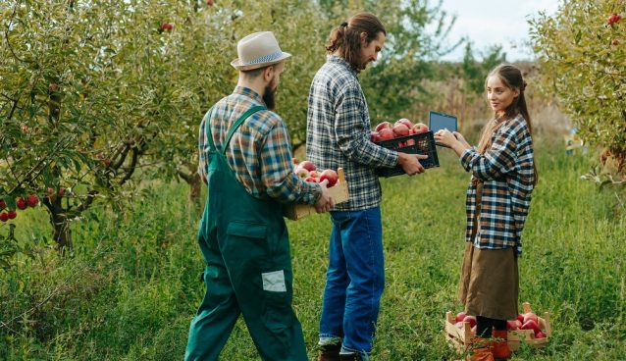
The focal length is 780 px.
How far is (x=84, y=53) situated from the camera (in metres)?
5.11

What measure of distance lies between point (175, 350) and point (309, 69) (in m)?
6.82

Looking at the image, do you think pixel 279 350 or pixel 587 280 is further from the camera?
pixel 587 280

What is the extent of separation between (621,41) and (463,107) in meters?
14.1

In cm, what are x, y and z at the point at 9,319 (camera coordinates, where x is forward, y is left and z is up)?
(482, 188, -86)

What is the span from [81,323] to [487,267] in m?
2.52

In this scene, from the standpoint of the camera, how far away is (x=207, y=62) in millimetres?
7344

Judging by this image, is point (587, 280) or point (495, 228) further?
point (587, 280)

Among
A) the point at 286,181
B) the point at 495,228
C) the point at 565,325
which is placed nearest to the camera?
the point at 286,181

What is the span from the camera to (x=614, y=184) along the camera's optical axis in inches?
321

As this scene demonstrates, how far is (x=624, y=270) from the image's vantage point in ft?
18.7

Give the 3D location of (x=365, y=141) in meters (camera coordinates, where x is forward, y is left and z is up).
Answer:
(4.33, -0.29, 0.21)

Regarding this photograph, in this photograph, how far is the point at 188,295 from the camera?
5.89 metres

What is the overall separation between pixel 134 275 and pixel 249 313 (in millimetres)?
2800

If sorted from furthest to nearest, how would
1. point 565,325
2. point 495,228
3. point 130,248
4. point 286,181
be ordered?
1. point 130,248
2. point 565,325
3. point 495,228
4. point 286,181

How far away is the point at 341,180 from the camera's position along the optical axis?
4.01 metres

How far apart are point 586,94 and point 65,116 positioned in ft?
15.0

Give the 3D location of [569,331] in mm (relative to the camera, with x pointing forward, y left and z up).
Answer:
(4977, -1636, -960)

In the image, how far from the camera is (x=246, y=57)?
3623mm

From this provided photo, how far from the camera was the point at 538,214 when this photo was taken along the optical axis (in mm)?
8406

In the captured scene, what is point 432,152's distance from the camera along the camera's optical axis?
4418mm

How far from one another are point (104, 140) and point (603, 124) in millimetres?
4274

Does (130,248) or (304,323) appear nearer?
(304,323)
